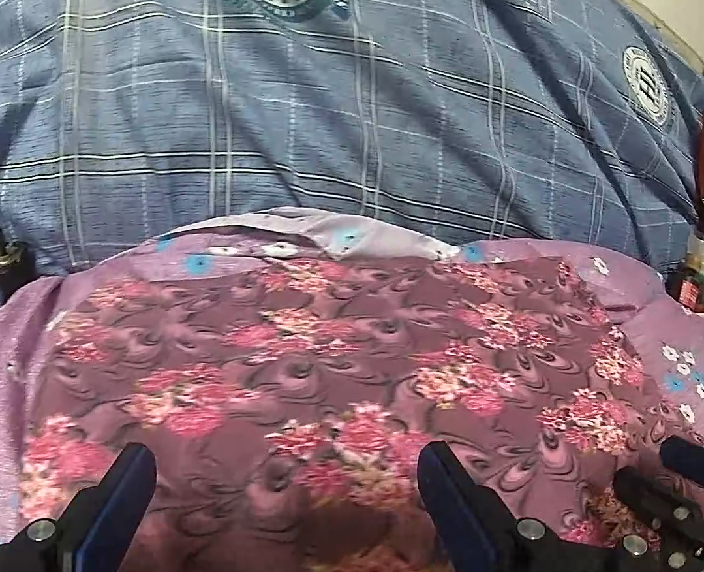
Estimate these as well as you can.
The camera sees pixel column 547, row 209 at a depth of 41.0 centimeters.
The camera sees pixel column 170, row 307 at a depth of 25.0 centimeters.
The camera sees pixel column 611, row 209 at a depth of 42.8 centimeters.
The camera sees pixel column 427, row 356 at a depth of 22.9 centimeters.
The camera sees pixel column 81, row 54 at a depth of 27.8 centimeters.
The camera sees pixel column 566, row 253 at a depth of 39.9 centimeters.
